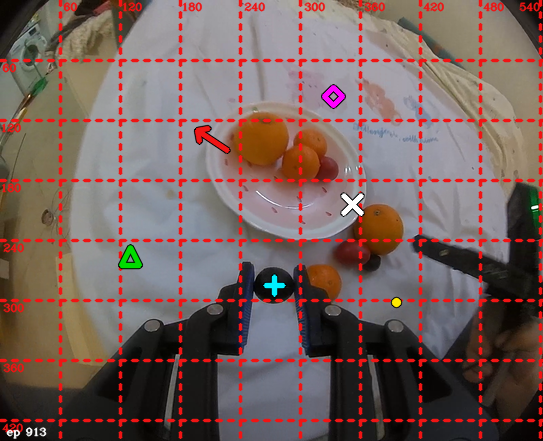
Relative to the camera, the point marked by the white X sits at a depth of 23.9 centimetres.
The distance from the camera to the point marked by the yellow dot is 20.6 centimetres.
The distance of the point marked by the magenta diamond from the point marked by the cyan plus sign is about 35.6 centimetres.
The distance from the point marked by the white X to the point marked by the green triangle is 24.4 centimetres.
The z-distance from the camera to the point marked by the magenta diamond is 32.6 centimetres.
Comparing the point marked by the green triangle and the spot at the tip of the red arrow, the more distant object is the spot at the tip of the red arrow.
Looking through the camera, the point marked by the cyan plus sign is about 10.3 centimetres away.
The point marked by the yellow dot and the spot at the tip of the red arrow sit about 32.1 centimetres from each other.
